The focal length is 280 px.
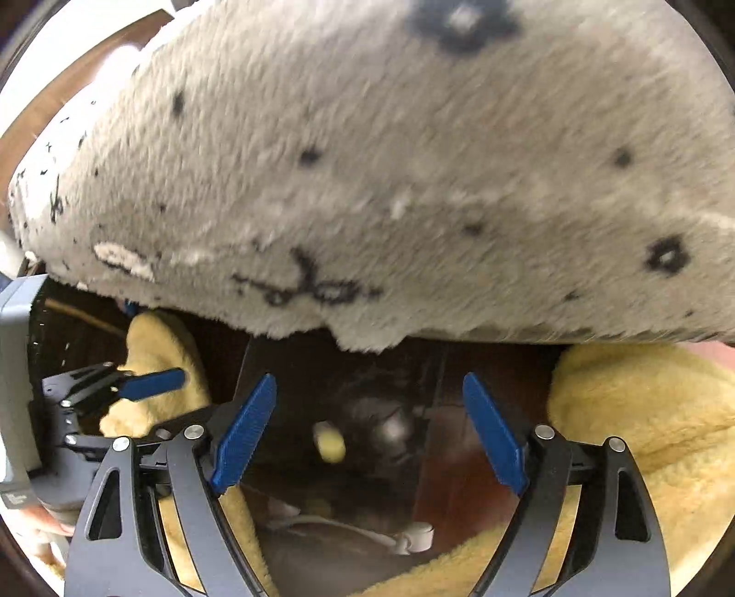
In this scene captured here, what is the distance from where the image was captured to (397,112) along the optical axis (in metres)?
0.07

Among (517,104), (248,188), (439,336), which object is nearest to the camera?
(517,104)

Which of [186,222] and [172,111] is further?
[186,222]

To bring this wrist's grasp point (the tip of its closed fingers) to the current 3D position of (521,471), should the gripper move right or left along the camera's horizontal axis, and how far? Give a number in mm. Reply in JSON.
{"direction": "right", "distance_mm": 42}

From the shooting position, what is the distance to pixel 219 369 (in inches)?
20.47

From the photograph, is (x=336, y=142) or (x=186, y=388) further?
(x=186, y=388)

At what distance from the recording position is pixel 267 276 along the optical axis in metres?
0.16

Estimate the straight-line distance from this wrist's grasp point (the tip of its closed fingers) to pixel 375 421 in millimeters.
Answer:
221

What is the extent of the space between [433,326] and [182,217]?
0.499 feet

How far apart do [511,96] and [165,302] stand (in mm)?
325

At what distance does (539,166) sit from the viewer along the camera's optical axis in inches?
2.63

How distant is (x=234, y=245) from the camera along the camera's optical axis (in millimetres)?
136

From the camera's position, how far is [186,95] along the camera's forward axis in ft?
0.21

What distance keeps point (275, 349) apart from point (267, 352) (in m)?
0.01

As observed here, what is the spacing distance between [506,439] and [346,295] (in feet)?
0.35

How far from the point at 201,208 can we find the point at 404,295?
0.361 ft

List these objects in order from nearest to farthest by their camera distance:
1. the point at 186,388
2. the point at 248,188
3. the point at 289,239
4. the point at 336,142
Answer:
the point at 336,142
the point at 248,188
the point at 289,239
the point at 186,388

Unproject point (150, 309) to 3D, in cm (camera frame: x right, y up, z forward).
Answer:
(-47.1, -1.7, 48.7)

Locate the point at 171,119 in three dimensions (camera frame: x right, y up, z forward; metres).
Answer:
(-0.075, 0.071, 0.072)

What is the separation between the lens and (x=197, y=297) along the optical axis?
21.0 cm

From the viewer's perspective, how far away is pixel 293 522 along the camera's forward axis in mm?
301

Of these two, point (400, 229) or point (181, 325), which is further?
point (181, 325)

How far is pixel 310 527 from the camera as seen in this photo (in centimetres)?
29.5

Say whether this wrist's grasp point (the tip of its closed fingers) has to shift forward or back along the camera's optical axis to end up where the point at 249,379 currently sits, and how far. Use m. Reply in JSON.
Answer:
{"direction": "forward", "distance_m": 0.153}

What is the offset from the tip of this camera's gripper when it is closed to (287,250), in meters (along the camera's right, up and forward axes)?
(-0.039, 0.062, 0.002)

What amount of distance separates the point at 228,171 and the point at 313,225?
0.139 feet

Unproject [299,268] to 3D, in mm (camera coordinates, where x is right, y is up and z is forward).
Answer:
(-35, 17, 143)
